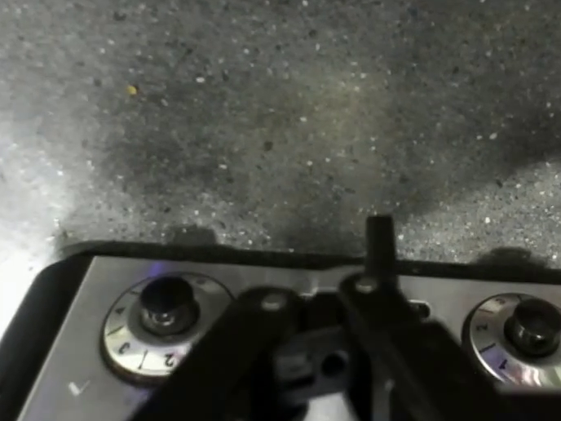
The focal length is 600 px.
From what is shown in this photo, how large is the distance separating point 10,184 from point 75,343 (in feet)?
0.24

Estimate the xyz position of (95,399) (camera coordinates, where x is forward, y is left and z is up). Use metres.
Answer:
(0.220, 0.062, -0.064)

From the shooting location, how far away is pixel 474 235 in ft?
0.84

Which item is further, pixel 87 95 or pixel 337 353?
pixel 87 95

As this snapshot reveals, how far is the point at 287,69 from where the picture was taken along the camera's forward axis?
0.688ft

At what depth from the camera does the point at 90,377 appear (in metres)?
0.23

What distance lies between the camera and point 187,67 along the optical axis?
214 mm

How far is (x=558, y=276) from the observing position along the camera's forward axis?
0.27 meters

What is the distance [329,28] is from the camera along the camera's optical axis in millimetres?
198

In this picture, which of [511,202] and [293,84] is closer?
[293,84]

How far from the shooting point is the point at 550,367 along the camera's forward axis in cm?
21.4

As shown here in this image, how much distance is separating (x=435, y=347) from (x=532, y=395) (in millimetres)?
17

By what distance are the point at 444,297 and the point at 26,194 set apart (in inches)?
7.05

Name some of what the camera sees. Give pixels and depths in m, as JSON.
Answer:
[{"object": "numbered dial", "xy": [531, 334], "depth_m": 0.213}]

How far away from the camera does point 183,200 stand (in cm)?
25.8

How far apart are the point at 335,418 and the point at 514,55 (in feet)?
0.46

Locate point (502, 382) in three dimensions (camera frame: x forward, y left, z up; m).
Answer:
(0.213, -0.082, -0.063)
